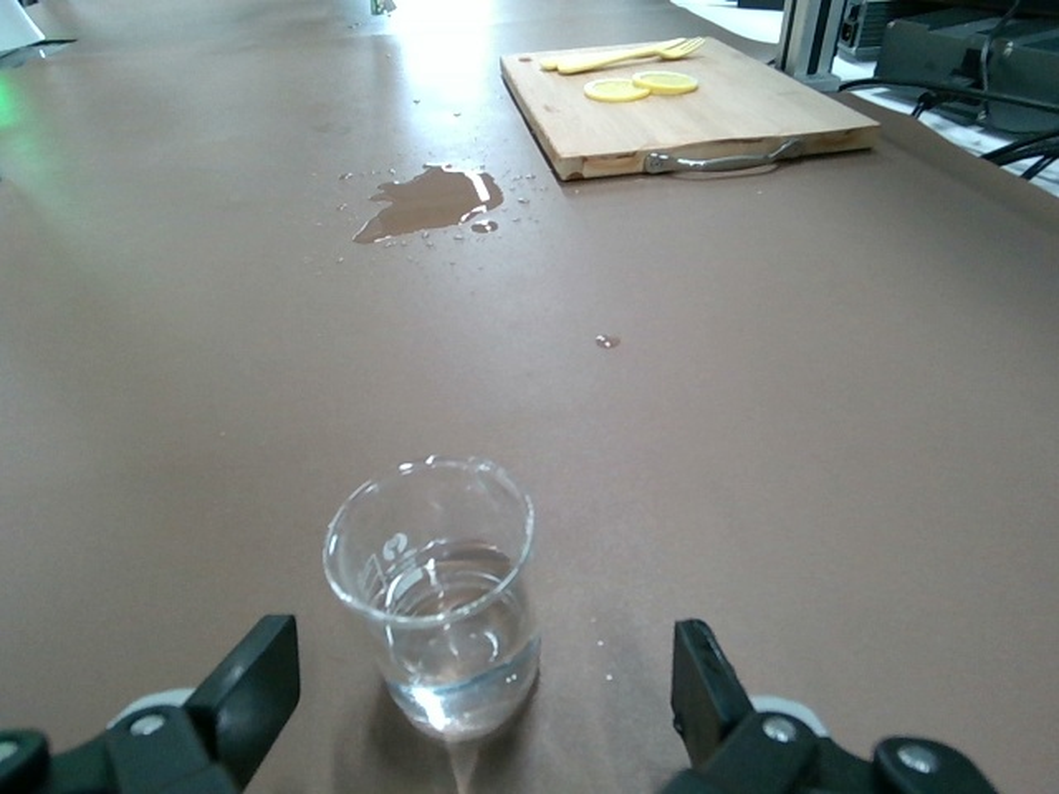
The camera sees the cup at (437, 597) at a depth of 20.0 cm.
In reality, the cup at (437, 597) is 5.4 cm wide.
